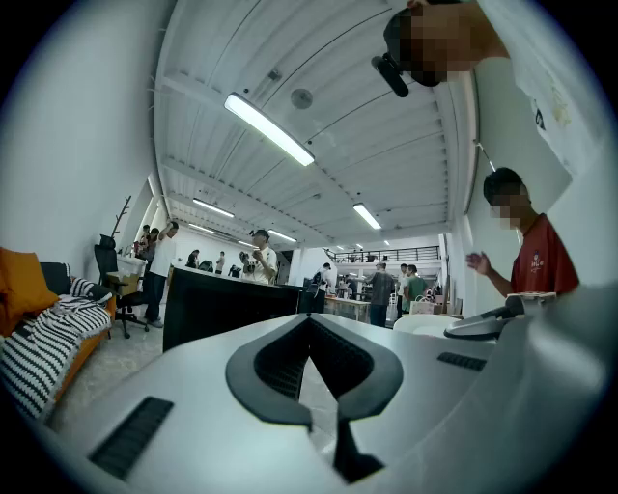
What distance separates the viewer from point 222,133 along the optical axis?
5.132 feet

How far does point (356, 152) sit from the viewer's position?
69.22 inches

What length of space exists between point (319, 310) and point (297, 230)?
2.443 m

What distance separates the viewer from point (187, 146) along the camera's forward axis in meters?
1.698

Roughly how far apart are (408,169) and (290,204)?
7.941ft

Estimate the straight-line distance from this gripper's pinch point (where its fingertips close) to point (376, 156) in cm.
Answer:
227.1

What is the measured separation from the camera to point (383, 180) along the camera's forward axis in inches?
84.89

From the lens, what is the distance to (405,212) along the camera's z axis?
2.900 metres

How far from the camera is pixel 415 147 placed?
4.690 feet

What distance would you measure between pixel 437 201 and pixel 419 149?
144.4 cm

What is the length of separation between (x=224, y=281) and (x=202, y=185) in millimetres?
3486

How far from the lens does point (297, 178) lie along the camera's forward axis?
2.408 metres

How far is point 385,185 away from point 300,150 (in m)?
1.639

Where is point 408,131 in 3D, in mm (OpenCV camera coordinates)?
(1191, -1329, 1266)

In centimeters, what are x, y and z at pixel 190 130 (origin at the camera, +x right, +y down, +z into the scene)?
(-168.6, -163.4, 143.8)

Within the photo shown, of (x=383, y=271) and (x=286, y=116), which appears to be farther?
(x=383, y=271)

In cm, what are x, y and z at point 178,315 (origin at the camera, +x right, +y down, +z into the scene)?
(-26.7, 14.7, 22.4)

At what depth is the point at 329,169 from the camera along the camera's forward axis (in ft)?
6.983

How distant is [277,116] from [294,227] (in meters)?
3.140

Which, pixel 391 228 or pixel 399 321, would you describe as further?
pixel 391 228

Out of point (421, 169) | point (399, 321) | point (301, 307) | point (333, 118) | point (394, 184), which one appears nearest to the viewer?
point (399, 321)

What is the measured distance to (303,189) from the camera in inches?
106.29

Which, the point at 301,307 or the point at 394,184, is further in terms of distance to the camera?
the point at 394,184

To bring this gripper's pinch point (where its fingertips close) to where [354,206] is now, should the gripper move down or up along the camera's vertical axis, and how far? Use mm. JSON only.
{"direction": "up", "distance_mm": 706}

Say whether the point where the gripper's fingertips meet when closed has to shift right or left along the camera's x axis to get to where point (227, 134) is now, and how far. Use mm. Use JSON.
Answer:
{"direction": "left", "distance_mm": 1119}

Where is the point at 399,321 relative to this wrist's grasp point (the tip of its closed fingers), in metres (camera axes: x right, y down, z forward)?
(0.127, 0.062, 0.071)

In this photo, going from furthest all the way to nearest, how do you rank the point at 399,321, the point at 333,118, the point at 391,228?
the point at 391,228 > the point at 333,118 > the point at 399,321
